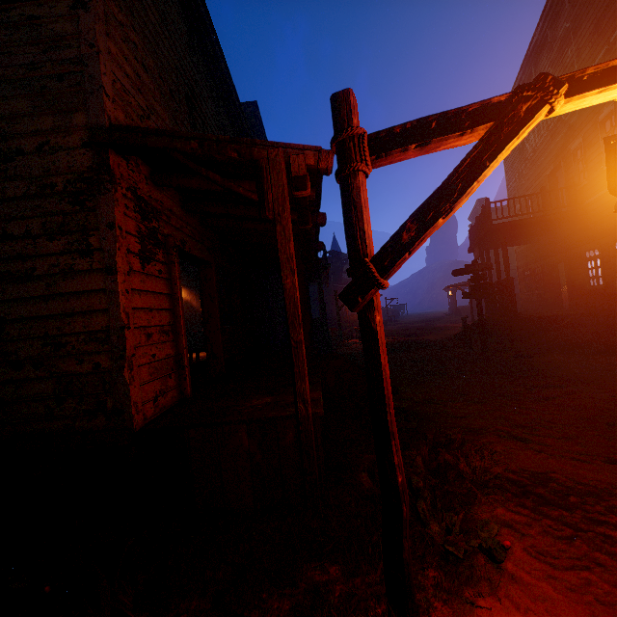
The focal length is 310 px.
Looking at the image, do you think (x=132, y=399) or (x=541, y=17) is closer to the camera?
(x=132, y=399)

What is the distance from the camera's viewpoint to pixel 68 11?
10.8 ft

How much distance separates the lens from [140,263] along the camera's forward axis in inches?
144

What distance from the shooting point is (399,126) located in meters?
1.84

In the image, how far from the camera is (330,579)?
2.27 meters

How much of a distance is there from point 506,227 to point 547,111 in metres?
12.9

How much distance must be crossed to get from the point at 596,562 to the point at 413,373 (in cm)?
677

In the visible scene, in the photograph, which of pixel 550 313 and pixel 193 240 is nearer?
pixel 193 240

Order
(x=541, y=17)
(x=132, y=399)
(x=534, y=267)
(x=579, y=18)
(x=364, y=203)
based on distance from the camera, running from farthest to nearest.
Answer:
(x=534, y=267) > (x=541, y=17) > (x=579, y=18) > (x=132, y=399) > (x=364, y=203)

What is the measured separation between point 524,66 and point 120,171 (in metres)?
19.5

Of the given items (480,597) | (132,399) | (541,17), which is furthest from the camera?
(541,17)

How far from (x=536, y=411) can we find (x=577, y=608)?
3.93 metres

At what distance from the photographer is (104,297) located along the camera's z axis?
323 centimetres

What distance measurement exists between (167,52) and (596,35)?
1296cm

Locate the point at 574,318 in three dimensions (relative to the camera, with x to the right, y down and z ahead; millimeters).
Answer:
(10049, 383, 11672)

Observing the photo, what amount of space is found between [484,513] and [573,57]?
15.8 m

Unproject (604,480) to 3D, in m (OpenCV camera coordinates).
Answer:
(3.03, 1.76, 3.15)

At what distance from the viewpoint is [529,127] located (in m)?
1.52

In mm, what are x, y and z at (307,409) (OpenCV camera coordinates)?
(-14, 982, 3006)

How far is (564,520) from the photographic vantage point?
2686 millimetres

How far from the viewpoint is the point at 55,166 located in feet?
10.7

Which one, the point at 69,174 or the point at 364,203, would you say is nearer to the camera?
the point at 364,203

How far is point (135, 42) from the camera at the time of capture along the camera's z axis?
4.12 meters
